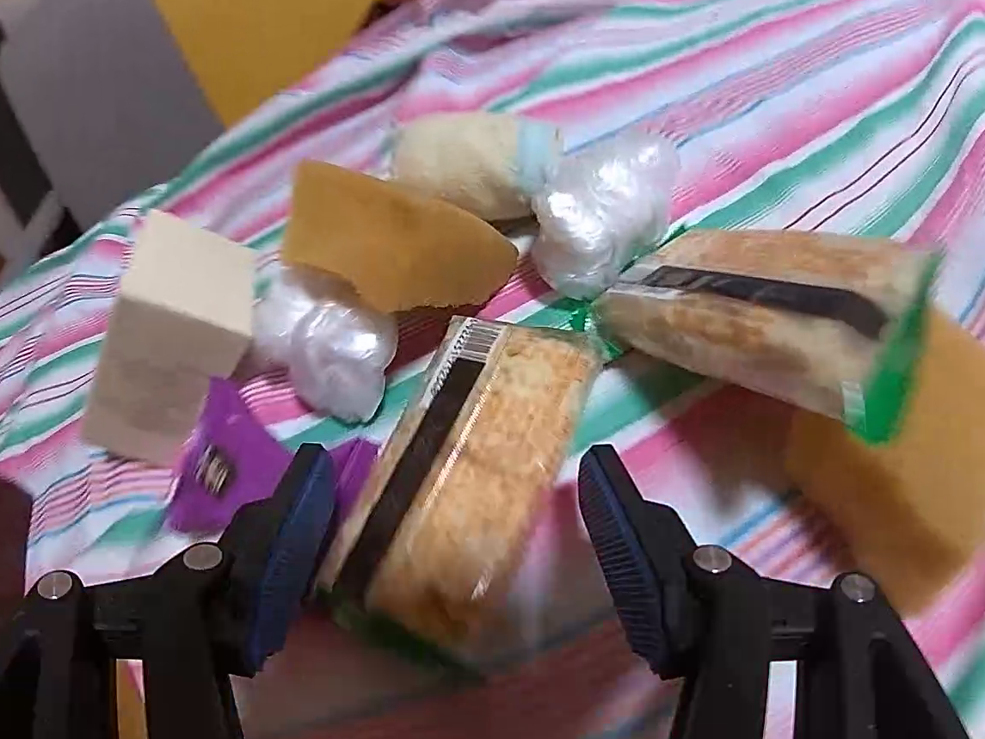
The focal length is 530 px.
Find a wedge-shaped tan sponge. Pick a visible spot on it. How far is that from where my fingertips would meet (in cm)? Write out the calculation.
Where the fingertips would meet: pixel (457, 458), depth ≈ 12.9 cm
Wedge-shaped tan sponge: pixel (405, 249), depth ≈ 14.5 cm
Ahead = object depth - fingertip depth = 14.5 - 12.9 = 1.6 cm
Right of the fingertips ≈ -1.4 cm
Down from the fingertips ≈ -5.4 cm
Straight-line distance = √(ahead² + right² + down²) = √(1.6² + (-1.4)² + (-5.4)²) = 5.8 cm
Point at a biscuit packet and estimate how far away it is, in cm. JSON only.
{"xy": [420, 563], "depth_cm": 11.8}
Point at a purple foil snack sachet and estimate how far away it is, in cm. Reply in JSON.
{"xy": [233, 463], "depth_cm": 14.0}
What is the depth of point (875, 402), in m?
0.07
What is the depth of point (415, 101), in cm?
29.4
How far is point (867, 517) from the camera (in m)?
0.09
